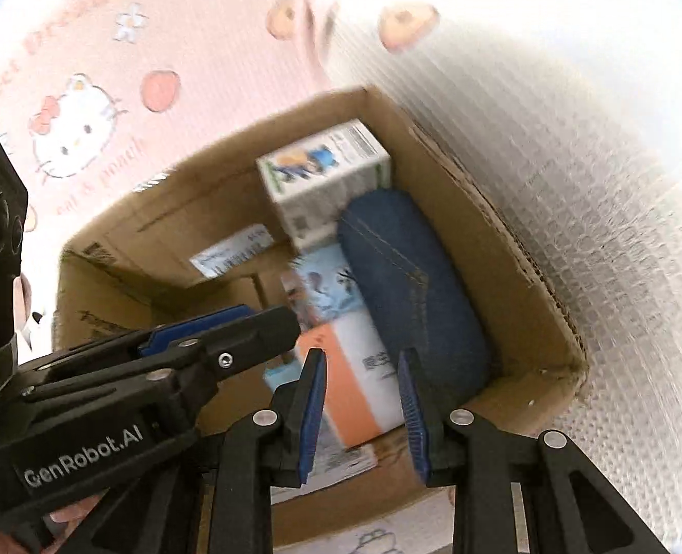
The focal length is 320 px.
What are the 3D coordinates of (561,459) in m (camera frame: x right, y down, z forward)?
(0.055, 0.047, 0.056)

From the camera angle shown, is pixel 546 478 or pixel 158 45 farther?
pixel 158 45

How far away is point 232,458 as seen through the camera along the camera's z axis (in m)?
0.062

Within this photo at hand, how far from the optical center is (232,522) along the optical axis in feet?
0.150

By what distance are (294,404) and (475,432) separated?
5.1 cm

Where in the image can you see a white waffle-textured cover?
(590, 246)

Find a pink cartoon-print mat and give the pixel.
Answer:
[85,97]

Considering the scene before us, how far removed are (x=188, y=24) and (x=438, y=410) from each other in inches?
24.93

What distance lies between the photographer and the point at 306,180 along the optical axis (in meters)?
0.230

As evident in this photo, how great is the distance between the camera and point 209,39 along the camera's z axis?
40.9 centimetres

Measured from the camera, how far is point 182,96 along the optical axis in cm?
45.0

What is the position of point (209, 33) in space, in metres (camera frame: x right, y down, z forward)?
(-0.240, -0.427, 0.402)

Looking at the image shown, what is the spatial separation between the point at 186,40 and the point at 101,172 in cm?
28.9

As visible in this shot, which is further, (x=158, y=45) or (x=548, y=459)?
(x=158, y=45)

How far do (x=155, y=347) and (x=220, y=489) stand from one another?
80mm

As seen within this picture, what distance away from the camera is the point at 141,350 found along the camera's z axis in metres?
0.109

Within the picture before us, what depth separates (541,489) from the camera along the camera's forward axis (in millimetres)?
55

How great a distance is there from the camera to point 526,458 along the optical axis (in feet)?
0.206

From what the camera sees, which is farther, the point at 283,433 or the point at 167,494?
the point at 283,433
